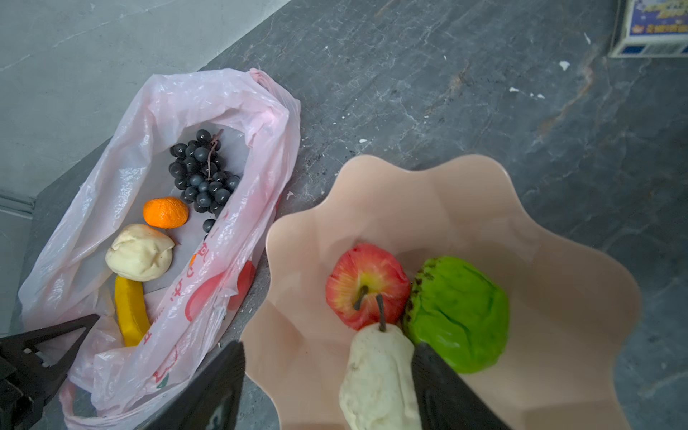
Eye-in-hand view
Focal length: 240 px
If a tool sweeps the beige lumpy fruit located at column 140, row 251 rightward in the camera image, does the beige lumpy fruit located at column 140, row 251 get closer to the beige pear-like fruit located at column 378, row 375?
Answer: Yes.
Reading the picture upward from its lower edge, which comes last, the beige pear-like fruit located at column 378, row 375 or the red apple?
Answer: The red apple.
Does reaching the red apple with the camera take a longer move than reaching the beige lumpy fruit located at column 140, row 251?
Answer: No.
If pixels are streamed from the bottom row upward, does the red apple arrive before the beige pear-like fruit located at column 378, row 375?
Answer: No.
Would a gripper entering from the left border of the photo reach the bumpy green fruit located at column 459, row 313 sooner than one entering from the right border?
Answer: No.
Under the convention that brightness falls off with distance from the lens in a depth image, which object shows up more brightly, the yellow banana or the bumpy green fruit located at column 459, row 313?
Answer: The bumpy green fruit.
